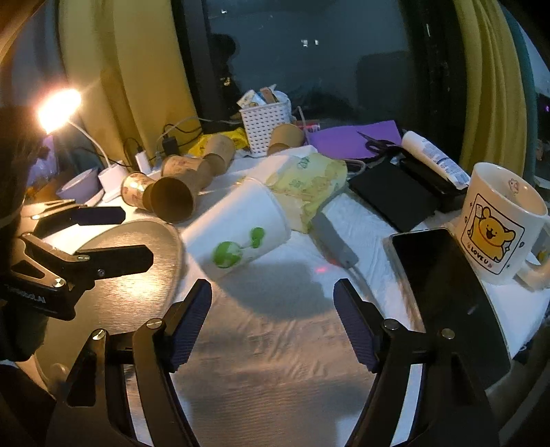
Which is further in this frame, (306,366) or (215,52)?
(215,52)

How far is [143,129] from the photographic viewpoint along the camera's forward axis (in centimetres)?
45.2

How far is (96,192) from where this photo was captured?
0.457m

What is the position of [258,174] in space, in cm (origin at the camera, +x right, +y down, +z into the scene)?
(-1.6, -5.5, 23.0)

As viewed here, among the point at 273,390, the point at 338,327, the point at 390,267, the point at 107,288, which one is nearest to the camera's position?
the point at 273,390

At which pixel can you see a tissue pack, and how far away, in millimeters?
[309,182], 219 millimeters

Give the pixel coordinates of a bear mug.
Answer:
(498,220)

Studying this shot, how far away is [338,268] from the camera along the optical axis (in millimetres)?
176

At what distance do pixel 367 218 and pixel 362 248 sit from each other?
4.8 cm

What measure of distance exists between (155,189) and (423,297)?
333mm

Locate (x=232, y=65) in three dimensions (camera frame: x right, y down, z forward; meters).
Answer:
(-0.110, -0.439, 0.455)

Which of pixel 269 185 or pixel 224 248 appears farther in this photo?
pixel 269 185

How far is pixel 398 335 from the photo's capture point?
6.3cm

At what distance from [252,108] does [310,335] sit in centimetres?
41.9

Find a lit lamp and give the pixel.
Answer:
(58, 107)

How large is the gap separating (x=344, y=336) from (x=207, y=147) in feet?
1.362

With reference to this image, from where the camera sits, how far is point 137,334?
0.204ft

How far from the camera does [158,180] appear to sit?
0.859ft

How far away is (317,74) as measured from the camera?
0.527 metres

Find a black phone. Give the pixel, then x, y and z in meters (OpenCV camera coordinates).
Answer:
(443, 279), at (0.140, 0.045, 0.126)

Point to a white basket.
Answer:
(264, 124)

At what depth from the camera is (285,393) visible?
3.99 inches
